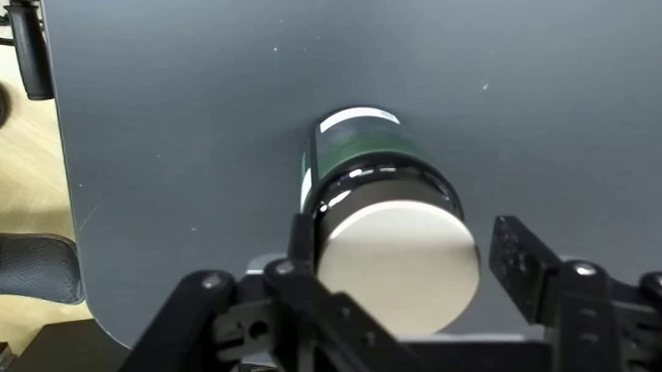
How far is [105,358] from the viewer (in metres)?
1.081

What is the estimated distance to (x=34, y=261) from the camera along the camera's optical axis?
2.394ft

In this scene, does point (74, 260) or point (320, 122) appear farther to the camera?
point (74, 260)

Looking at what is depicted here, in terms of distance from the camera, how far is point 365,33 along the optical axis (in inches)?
9.25

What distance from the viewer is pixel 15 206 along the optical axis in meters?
1.043

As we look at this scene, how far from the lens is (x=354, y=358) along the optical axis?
0.266ft

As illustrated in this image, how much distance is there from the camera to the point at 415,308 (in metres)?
0.157

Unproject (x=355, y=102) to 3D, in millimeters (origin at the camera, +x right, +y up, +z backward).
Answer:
(13, 46, -249)

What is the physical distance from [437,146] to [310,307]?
186 millimetres

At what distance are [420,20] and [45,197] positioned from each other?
108.0cm

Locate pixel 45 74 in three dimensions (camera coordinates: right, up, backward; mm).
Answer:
(-259, 101, -405)

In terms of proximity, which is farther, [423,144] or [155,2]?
[423,144]

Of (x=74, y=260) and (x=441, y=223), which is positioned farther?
(x=74, y=260)

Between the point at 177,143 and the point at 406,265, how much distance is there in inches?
6.24

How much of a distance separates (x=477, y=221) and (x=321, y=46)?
145 mm

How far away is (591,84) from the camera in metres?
0.254

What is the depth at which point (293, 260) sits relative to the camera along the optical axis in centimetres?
12.5

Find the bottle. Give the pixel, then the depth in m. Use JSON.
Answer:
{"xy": [392, 223], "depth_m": 0.143}
